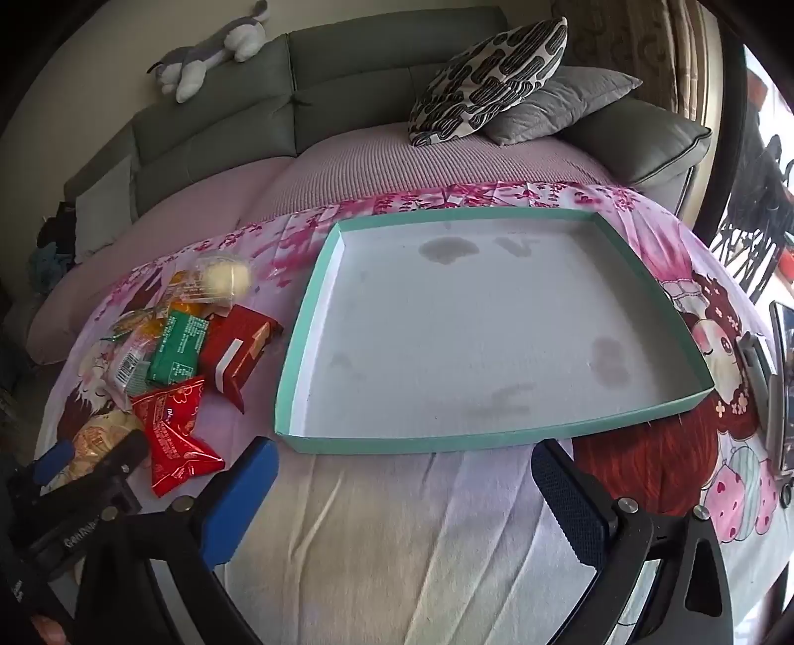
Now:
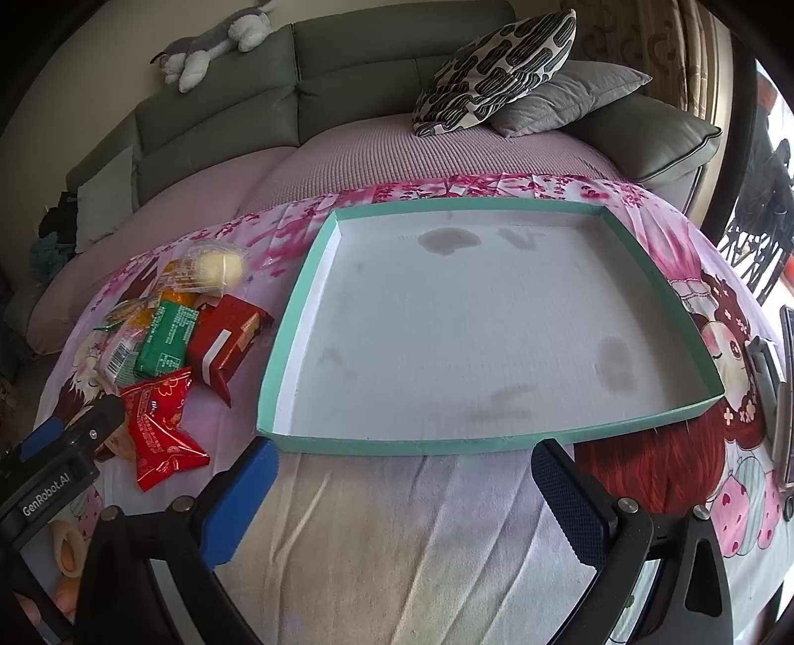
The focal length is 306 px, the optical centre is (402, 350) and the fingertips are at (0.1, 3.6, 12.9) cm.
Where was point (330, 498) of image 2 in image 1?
[345, 495]
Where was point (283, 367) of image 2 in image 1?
[296, 374]
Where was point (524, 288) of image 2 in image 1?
[520, 293]
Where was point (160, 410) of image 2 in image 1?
[175, 418]
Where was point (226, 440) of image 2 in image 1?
[240, 445]
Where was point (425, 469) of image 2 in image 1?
[434, 465]
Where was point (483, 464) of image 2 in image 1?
[487, 458]
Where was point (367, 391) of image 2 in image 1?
[376, 393]
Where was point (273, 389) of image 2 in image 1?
[287, 395]
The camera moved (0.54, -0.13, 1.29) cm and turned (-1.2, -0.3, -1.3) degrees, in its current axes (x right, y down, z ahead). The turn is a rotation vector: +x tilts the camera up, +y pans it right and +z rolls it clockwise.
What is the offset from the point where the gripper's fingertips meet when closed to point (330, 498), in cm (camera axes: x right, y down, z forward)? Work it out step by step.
In image 1: (345, 495)
Lens distortion: too large to triangulate
Estimated depth ≈ 15.2 cm
Right of the camera ≈ -4.0 cm
Down from the camera ≈ 8.2 cm
From the fingertips = (right, down, depth) − fingertips = (-4.0, 8.2, 15.2) − (0.1, 3.6, 12.9) = (-4.1, 4.6, 2.3) cm
Would closing now pinch that exact spot? no
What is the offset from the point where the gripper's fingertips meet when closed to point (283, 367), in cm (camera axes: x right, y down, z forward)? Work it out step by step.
In image 1: (296, 374)
Lens distortion: too large to triangulate
Estimated depth ≈ 18.3 cm
Right of the camera ≈ -7.6 cm
Down from the camera ≈ 1.1 cm
From the fingertips = (right, down, depth) − fingertips = (-7.6, 1.1, 18.3) − (0.1, 3.6, 12.9) = (-7.7, -2.5, 5.4) cm
Would closing now pinch that exact spot? no
